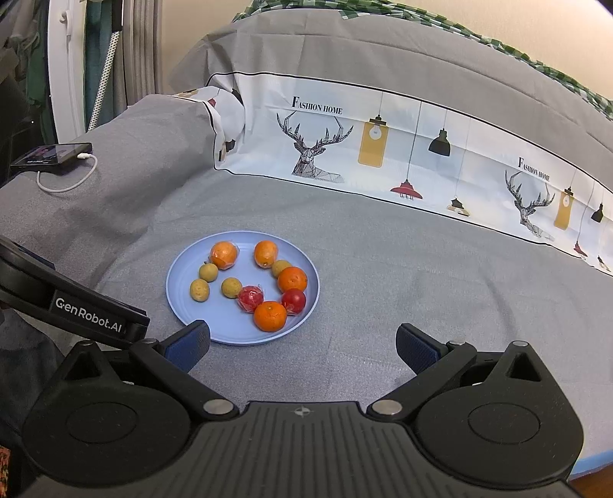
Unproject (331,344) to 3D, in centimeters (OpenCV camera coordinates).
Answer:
(3.3, 10.1, 32.4)

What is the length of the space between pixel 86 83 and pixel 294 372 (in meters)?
1.119

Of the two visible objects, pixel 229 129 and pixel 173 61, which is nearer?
pixel 229 129

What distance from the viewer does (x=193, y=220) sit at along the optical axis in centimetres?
47.8

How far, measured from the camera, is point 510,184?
60.6cm

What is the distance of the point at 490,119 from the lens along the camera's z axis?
553 millimetres

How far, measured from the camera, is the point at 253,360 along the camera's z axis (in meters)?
0.299

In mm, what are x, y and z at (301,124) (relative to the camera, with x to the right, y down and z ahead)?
(-7, -337, 674)

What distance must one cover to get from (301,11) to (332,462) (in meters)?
0.858

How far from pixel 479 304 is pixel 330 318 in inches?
9.90

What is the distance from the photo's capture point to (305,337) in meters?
0.329

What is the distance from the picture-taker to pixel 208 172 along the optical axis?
60.6cm

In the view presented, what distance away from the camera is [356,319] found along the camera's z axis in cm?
35.7

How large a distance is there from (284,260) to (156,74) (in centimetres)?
101.1

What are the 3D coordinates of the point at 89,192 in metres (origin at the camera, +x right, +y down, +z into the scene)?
(-0.282, -0.085, 0.292)

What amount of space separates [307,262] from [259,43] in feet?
2.004

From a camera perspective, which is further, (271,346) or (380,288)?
(380,288)

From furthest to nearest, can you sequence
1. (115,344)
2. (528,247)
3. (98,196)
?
(528,247)
(98,196)
(115,344)

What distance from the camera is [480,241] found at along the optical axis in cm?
53.5

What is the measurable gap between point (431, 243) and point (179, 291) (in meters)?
0.442

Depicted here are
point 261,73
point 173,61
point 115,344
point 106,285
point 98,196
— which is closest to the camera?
point 115,344

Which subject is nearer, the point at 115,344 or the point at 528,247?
the point at 115,344

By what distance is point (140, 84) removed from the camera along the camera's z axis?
0.761m
